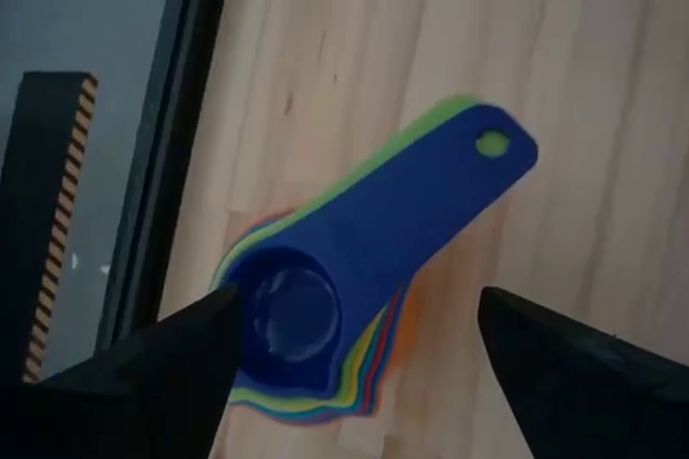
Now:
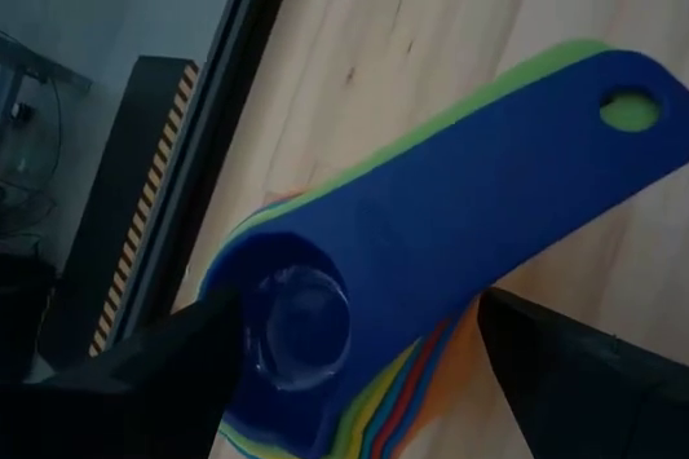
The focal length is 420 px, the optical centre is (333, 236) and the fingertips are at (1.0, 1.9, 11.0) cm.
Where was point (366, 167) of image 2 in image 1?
[332, 195]
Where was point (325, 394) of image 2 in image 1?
[328, 353]
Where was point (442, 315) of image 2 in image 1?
[397, 288]
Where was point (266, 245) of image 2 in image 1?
[265, 256]
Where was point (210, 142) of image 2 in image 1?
[172, 167]
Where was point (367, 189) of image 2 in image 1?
[336, 211]
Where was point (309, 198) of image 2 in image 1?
[293, 220]
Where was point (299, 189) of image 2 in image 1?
[273, 210]
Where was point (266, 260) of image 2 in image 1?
[268, 268]
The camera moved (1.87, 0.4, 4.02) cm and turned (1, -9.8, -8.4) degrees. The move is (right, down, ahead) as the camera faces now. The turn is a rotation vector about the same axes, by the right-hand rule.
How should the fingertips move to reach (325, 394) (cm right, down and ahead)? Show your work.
Match in image 1: (328, 353)
Lens distortion: small
With the camera's turn undone = (328, 353) rotated by (-1, 9.8, 8.4) degrees = (382, 365)
Disparity in x = 382 - 325 = 57 px
Pixels from centre = 382 - 333 = 49 px
Depth = (focal length · move right - pixels from centre · move ahead) / disparity = (420 · 1.87 - 49 · 4.02) / 57 = (785.4 - 196.98) / 57 = 588.42 / 57 = 10.3 cm
Right of the camera = (x - centre x) · depth / focal length = (325 - 333) · 10.3 / 420 = -0.2 cm
Down from the camera = (y - centre y) · depth / focal length = (394 - 236) · 10.3 / 420 = 3.9 cm
From the fingertips = (right, down, depth) - fingertips = (-0.2, 3.9, 10.3) - (1.0, 1.9, 11.0) = (-1.2, 2.0, -0.7) cm
If I closed now, would that point be between the fingertips? maybe
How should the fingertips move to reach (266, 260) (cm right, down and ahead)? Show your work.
Match in image 1: (268, 268)
Lens distortion: small
With the camera's turn undone = (268, 268) rotated by (-1, 9.8, 8.4) degrees = (336, 270)
Disparity in x = 336 - 266 = 70 px
Pixels from centre = 336 - 333 = 3 px
Depth = (focal length · move right - pixels from centre · move ahead) / disparity = (420 · 1.87 - 3 · 4.02) / 70 = (785.4 - 12.06) / 70 = 773.34 / 70 = 11.0 cm
Right of the camera = (x - centre x) · depth / focal length = (266 - 333) · 11.0 / 420 = -1.8 cm
Down from the camera = (y - centre y) · depth / focal length = (260 - 236) · 11.0 / 420 = 0.6 cm
From the fingertips = (right, down, depth) - fingertips = (-1.8, 0.6, 11.0) - (1.0, 1.9, 11.0) = (-2.8, -1.3, 0.0) cm
If I closed now, would that point be between the fingertips? maybe
